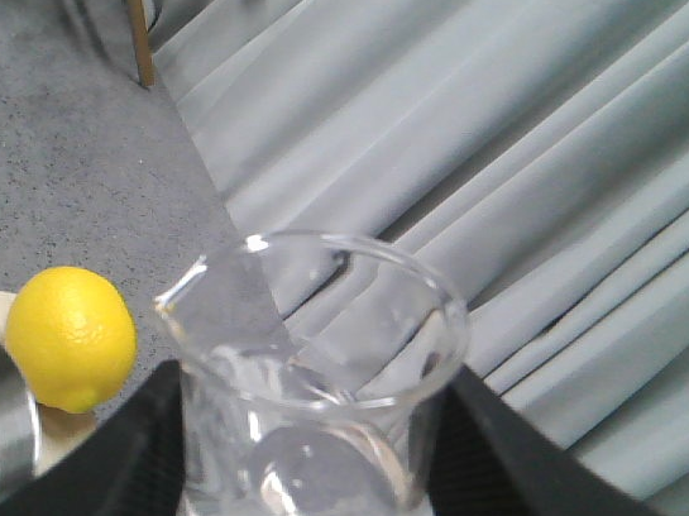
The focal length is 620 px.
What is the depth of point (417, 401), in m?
0.076
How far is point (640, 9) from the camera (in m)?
0.592
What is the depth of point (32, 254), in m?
0.450
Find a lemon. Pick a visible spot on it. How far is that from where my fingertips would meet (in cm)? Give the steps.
Where the fingertips would meet: pixel (318, 402), depth: about 11.7 cm
Lemon: pixel (70, 339), depth: about 31.9 cm
Ahead = object depth - fingertip depth = 31.9 - 11.7 = 20.2 cm
Right of the fingertips: about -12.6 cm
Down from the fingertips: about 2.2 cm
Straight-line distance = sqrt(ahead^2 + right^2 + down^2) = sqrt(20.2^2 + (-12.6)^2 + 2.2^2) = 23.9 cm
